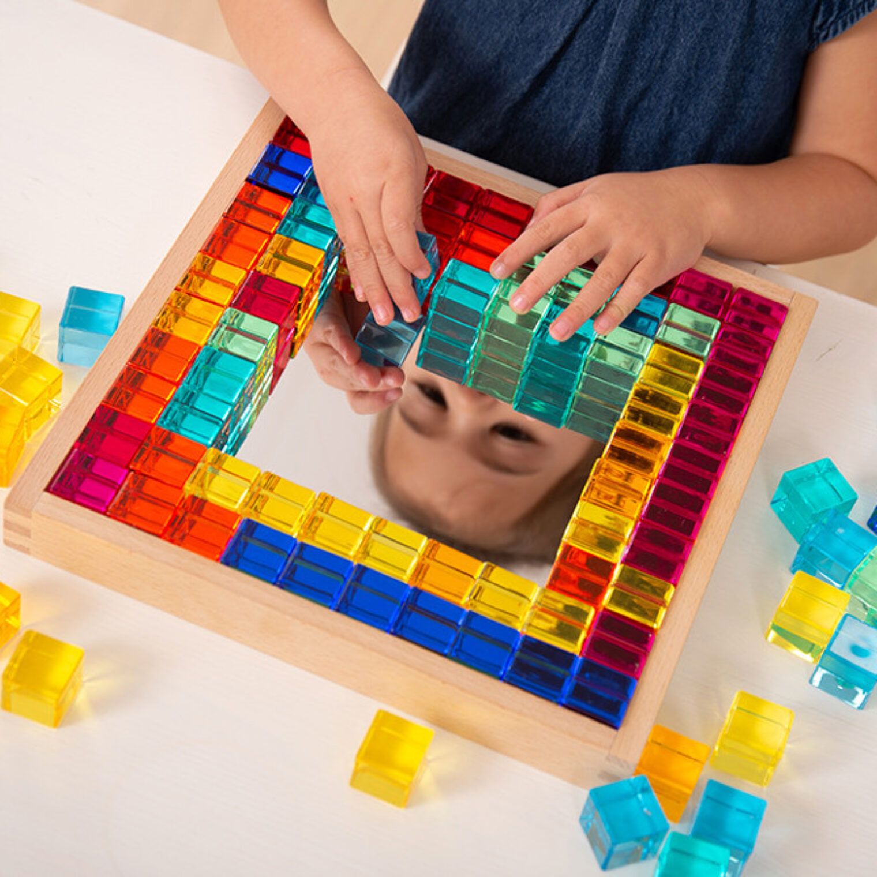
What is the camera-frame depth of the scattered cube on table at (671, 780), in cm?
65.0
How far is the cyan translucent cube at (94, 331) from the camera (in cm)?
73.6
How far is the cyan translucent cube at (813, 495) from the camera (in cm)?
75.0
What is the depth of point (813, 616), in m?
0.71
